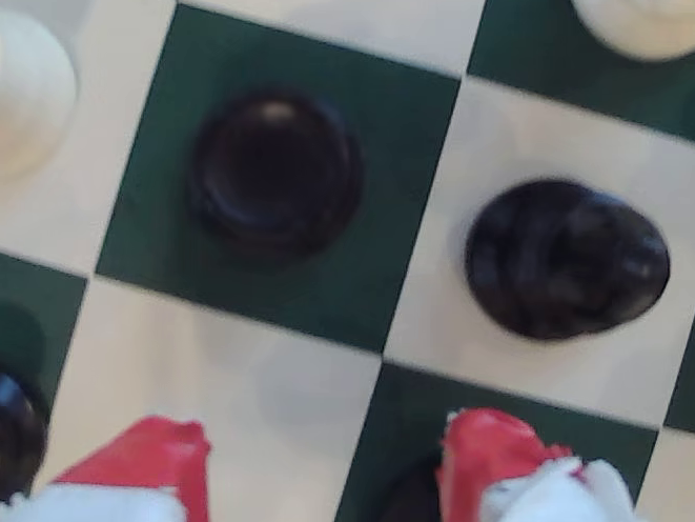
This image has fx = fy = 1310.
Query: How far from the pawn seen at (272,173) is the spot at (354,45) (centimeters)? Format: JSON
Result: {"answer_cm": 2.6}
Query: How far from the spot at (618,236) is the spot at (74,249) (centimeters)? Format: JSON
Result: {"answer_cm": 6.8}
Query: How far from the spot at (314,69) is the spot at (383,59) (centimeters)? Format: JSON
Result: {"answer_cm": 0.9}
Query: How far from the spot at (472,384) is the spot at (648,326) (centimeters)? Format: JSON
Result: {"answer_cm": 2.4}
Query: Compute the depth of the pawn seen at (272,173) in camera coordinates. Use centimeters. Format: JSON
Result: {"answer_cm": 14.5}
Query: Which one's nearer, the spot at (618,236) or the spot at (314,69)? Format: JSON
Result: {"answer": "spot at (618,236)"}
Query: Can you tell if the spot at (472,384) is more than 7 cm away from the camera? Format: JSON
Result: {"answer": true}
Query: Where along the depth axis is the spot at (648,326), counting from the camera (centimeters)? Format: JSON
Result: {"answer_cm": 16.3}
